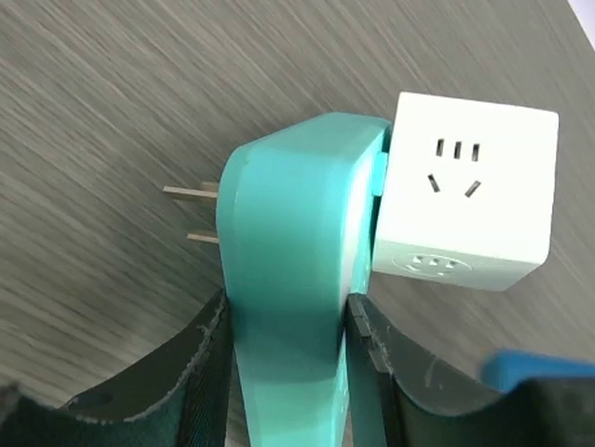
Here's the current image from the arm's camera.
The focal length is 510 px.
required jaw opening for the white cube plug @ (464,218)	57 millimeters
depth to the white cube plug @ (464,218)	171 millimeters
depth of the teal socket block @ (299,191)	116 millimeters
